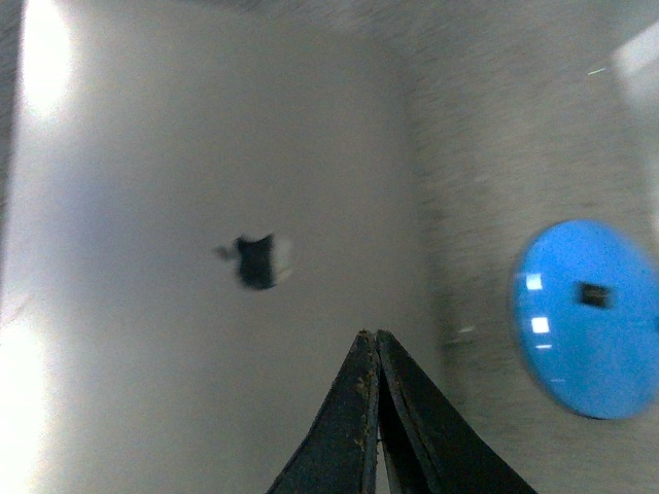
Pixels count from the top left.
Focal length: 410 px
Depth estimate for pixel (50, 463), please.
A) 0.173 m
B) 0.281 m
A
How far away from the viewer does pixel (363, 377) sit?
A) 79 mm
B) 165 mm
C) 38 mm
A
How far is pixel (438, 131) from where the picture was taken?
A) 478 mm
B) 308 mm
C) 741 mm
B
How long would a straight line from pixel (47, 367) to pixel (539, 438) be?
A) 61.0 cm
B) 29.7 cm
B
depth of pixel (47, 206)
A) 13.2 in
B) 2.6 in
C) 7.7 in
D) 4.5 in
C
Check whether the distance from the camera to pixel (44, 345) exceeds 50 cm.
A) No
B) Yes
A
